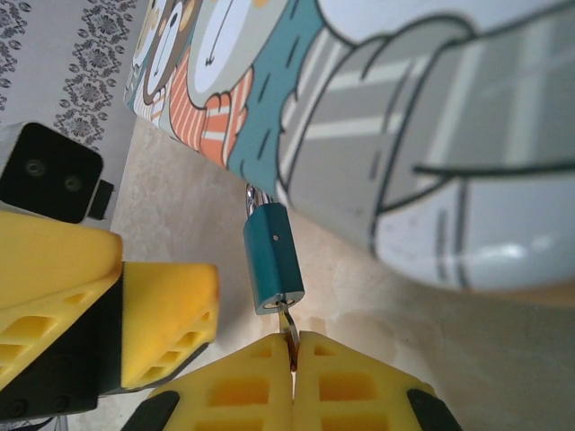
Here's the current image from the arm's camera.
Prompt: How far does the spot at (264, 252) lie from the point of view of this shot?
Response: approx. 3.6 inches

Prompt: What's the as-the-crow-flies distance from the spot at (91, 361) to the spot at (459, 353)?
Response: approx. 6.0 inches

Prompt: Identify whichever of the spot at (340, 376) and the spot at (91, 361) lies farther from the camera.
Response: the spot at (91, 361)

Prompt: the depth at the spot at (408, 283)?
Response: approx. 4.1 inches

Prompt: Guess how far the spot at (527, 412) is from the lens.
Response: approx. 2.9 inches

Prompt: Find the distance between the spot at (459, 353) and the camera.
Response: approx. 3.5 inches

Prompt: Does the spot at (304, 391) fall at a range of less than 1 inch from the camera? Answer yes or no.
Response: no

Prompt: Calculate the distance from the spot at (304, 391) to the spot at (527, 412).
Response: approx. 2.0 inches

